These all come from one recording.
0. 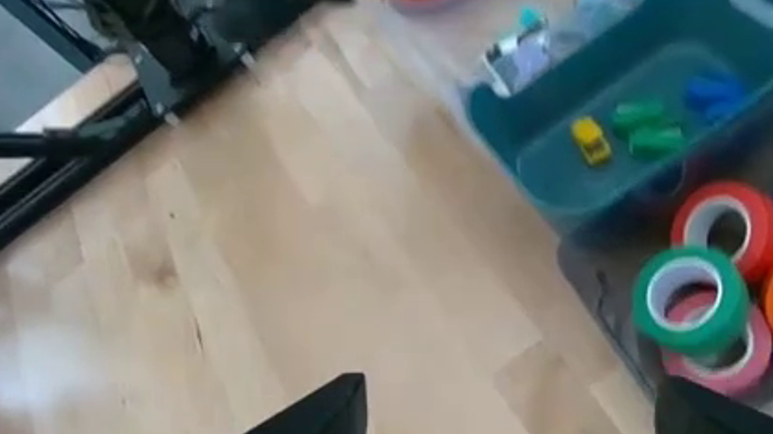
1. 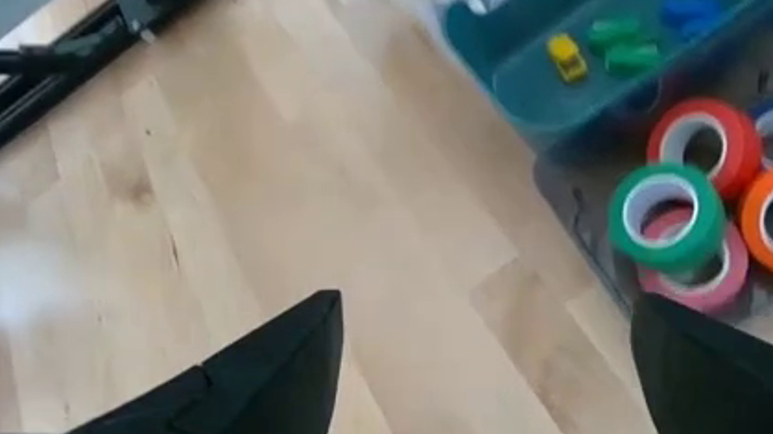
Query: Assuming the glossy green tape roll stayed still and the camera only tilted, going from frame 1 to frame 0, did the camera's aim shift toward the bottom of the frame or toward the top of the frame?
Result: toward the top of the frame
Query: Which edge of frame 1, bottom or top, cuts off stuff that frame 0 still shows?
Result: top
